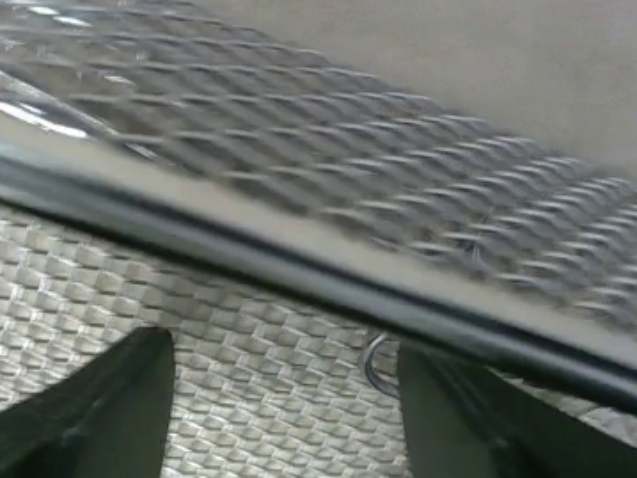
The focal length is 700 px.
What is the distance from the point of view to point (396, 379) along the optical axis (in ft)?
0.54

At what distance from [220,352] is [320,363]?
0.075ft

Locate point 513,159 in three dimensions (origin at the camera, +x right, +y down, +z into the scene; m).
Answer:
(0.033, -0.013, 0.119)

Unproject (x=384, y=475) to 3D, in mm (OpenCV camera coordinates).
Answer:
(17, 62, 185)

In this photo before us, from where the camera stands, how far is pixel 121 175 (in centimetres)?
6.8

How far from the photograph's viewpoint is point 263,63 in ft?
0.35

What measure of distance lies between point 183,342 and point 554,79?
0.305ft

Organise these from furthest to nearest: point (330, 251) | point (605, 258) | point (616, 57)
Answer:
point (616, 57) → point (605, 258) → point (330, 251)

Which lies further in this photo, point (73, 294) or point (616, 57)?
point (73, 294)

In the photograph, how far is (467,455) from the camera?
3.75 inches

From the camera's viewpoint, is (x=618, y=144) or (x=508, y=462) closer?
(x=508, y=462)

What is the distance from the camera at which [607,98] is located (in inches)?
5.04

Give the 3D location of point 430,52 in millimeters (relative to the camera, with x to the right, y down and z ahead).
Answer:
(19, -32, 121)

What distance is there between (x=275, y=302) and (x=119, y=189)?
0.08 m

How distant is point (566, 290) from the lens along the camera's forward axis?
0.09 meters

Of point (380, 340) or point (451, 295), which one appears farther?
point (380, 340)

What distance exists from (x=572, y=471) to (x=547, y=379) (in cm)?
1.3

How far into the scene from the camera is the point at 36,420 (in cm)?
8.9

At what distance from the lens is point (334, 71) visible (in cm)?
11.7

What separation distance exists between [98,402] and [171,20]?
0.06 m

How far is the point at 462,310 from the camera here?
0.08m

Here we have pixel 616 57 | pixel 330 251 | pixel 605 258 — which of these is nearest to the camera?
pixel 330 251

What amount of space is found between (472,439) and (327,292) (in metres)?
0.03
